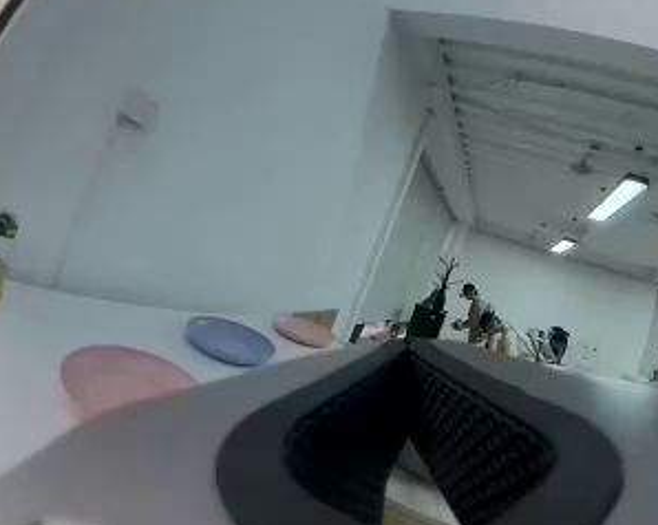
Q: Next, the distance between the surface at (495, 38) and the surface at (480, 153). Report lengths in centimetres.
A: about 217.0 centimetres
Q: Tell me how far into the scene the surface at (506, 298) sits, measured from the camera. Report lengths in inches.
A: about 211.9 inches
